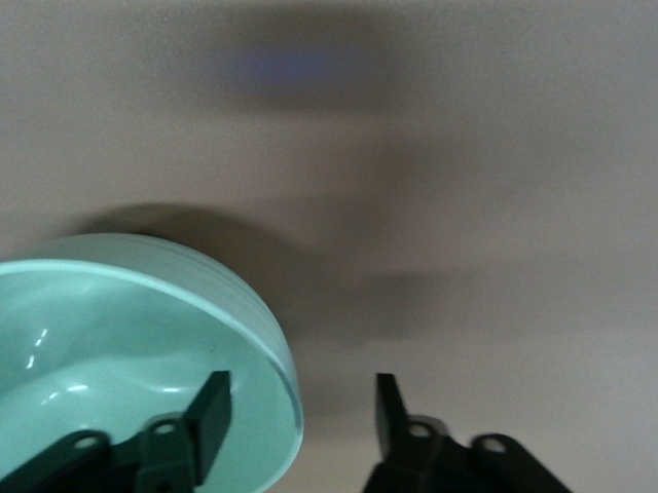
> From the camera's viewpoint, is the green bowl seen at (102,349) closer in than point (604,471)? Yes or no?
Yes.
